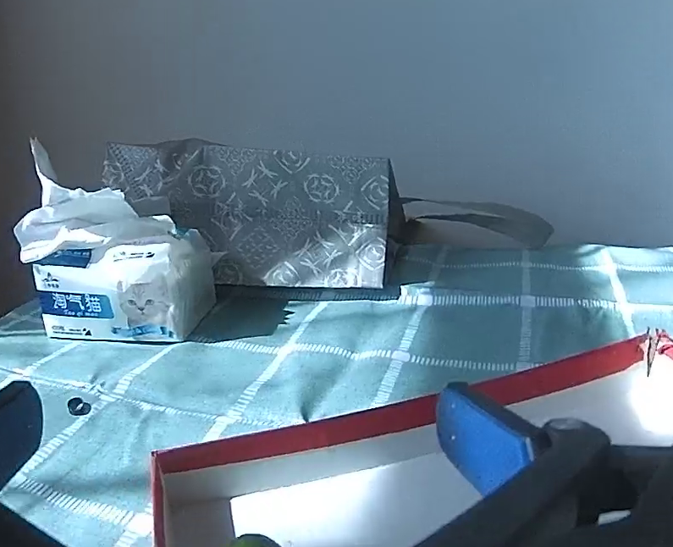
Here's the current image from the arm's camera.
Operator: Which has the larger distance to the camera, point x=562, y=234 or point x=242, y=157?
Robot: point x=562, y=234
Operator: camera to point x=637, y=417 distance pls
Answer in cm.
Robot: around 34.5 cm
Operator: camera to point x=559, y=147 distance pls
Answer in cm.
Robot: around 78.2 cm
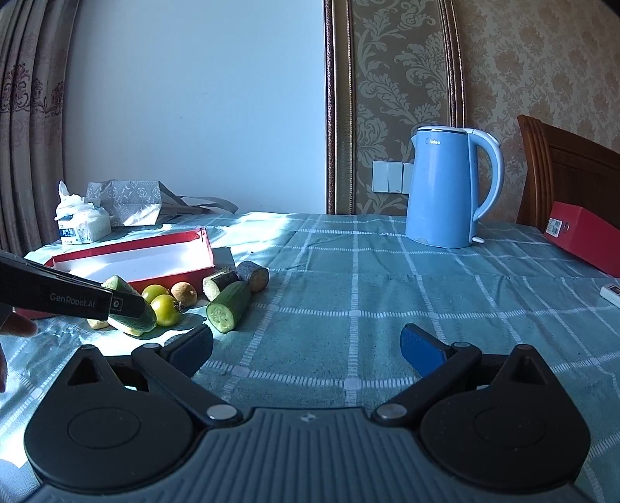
Operator: Which has the larger distance to the camera, point x=379, y=67 or point x=92, y=180?
Robot: point x=92, y=180
Operator: camera to point x=371, y=229 distance pls
Answer in cm.
Robot: around 61.7 cm
Operator: camera to point x=94, y=117 distance pls
Answer in cm.
Robot: around 90.1 cm
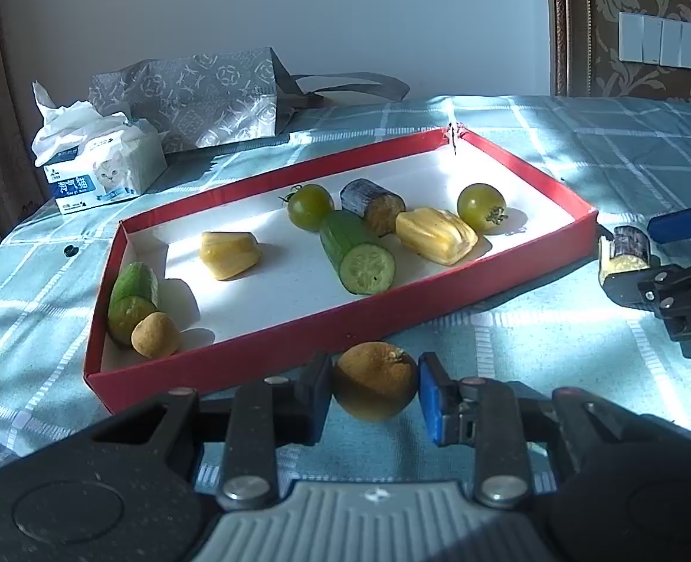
Operator: Which has the larger distance to the camera, point x=199, y=222 or point x=284, y=349?
Robot: point x=199, y=222
Operator: camera to point x=423, y=323 distance pls
Answer in cm.
Robot: around 24.1 cm
Operator: camera to point x=339, y=309 distance pls
Answer in cm.
Robot: around 21.3 cm
